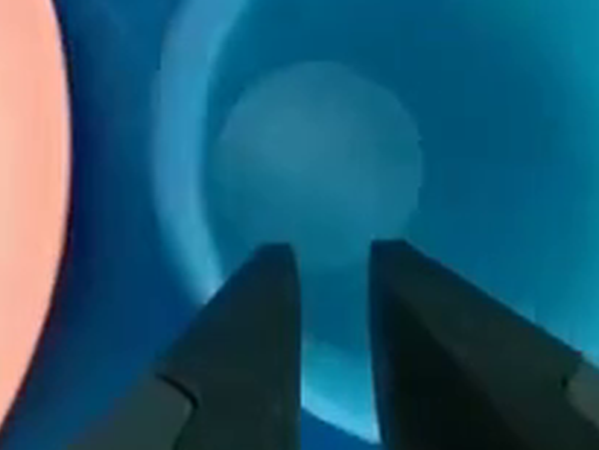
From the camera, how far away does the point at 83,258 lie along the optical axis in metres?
0.216

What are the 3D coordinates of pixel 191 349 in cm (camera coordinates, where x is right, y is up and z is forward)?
(-0.9, -1.0, 7.8)

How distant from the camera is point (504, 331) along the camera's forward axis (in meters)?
0.083

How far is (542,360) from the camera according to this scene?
7.8 cm

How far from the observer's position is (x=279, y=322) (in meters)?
0.084

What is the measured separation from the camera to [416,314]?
87mm

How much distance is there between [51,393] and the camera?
21.6 cm

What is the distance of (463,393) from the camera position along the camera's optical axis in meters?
0.075

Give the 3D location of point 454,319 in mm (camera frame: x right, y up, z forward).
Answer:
(14, -8, 86)

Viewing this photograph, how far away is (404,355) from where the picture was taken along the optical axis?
0.292 ft

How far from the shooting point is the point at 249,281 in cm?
9.3
